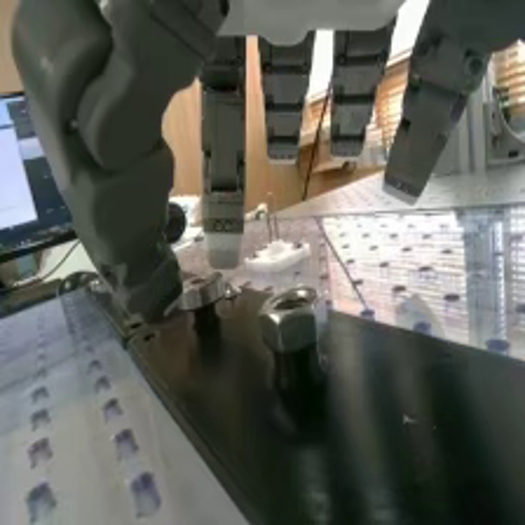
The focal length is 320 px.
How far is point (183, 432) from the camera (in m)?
0.102
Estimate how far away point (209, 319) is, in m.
0.154
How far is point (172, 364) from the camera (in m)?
0.128
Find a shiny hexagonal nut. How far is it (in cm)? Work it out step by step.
Position in the image: (294, 319)
Endpoints: (261, 330), (325, 309)
Apparent size = sqrt((325 - 261)^2 + (330 - 309)^2) = 67 px
True size ≈ 2.0 cm
Depth = focal length * true size / apparent size = 320 * 2.0 / 67 = 9.6 cm
